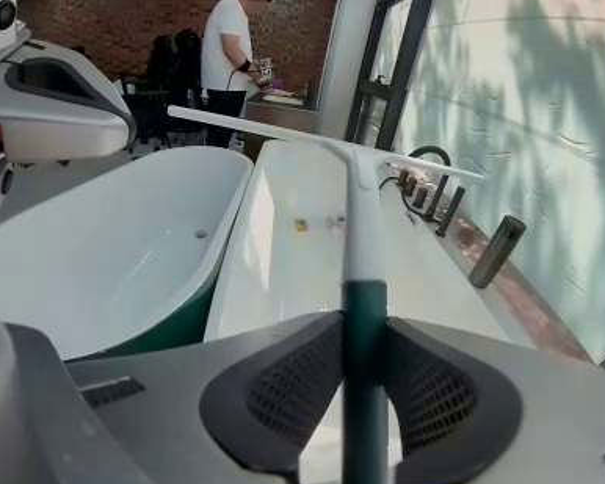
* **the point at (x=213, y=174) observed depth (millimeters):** 1275
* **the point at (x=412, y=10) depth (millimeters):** 848
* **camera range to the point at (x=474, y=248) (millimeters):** 682
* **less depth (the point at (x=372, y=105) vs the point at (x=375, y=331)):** point at (x=375, y=331)
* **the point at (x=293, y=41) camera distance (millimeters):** 2663
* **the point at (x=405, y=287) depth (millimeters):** 618
